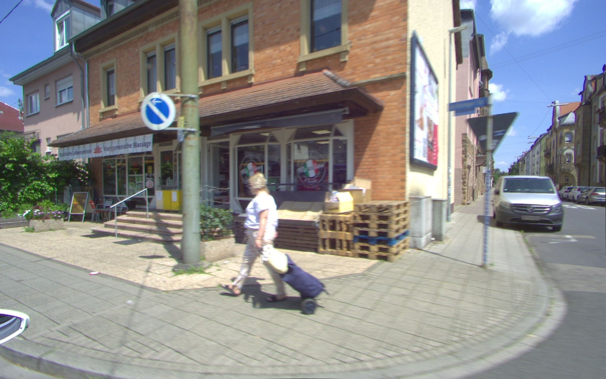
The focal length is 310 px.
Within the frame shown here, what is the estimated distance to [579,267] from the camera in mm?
5961

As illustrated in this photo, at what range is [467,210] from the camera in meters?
18.2

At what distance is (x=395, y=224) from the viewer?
569cm

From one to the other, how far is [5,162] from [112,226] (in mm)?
5905

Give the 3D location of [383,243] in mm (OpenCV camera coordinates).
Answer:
(1590, 924, 6180)

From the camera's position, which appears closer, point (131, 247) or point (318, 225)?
point (318, 225)

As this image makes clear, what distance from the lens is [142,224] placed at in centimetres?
933

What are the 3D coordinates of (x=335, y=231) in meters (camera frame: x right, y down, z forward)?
(0.68, 0.73, 6.51)

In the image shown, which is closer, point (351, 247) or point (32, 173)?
point (351, 247)

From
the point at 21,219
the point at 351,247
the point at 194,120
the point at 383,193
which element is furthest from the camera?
the point at 21,219

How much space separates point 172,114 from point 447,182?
11926mm

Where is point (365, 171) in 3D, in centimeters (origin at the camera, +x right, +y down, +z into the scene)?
(148, -55, 733)

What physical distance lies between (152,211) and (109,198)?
495cm

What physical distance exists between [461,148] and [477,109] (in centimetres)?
1852

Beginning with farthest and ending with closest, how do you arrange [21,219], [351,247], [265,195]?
[21,219] → [351,247] → [265,195]

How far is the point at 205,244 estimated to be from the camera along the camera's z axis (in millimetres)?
5748

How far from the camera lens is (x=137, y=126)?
9720 mm

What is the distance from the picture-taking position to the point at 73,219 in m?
12.9

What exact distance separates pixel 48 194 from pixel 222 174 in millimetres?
7321

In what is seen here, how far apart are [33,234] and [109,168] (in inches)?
203

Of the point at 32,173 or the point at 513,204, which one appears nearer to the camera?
the point at 513,204

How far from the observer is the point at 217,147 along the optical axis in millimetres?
10566

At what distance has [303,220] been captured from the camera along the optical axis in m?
6.56
